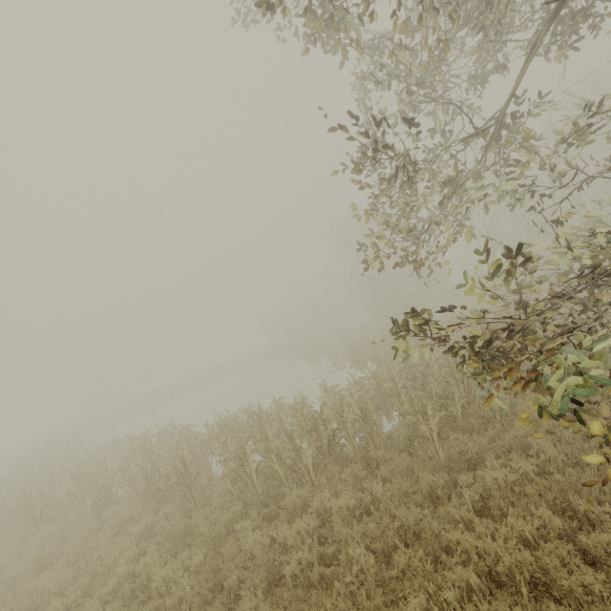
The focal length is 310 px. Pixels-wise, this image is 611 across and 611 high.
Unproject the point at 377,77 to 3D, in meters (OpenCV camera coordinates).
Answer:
(1.35, -4.28, 5.74)

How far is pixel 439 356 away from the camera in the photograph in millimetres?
10289

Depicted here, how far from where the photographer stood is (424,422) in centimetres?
681

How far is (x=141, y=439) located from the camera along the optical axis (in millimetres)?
15852

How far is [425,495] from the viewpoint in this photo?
611 cm

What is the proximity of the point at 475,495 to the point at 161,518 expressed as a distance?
8.24 m

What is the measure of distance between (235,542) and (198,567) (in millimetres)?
865

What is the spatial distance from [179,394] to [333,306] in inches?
922

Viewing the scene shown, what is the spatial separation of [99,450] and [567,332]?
67.4 feet

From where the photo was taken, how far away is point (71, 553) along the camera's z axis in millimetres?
8180

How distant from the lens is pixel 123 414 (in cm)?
3194

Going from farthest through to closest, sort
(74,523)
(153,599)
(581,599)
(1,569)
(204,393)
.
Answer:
(204,393), (74,523), (1,569), (153,599), (581,599)

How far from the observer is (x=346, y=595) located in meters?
4.66

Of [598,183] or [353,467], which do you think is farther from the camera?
[598,183]

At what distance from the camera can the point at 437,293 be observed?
27.1 m

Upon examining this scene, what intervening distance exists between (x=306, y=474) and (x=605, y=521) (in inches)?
213

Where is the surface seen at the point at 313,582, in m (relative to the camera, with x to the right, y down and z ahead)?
(0.14, 4.73, 5.21)

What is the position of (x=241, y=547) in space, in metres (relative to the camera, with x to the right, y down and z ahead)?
(-1.32, 4.94, 6.23)

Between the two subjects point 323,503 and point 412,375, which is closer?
point 323,503

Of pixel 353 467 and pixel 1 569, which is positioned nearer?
pixel 353 467

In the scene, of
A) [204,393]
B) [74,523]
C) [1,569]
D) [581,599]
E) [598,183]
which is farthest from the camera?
[598,183]
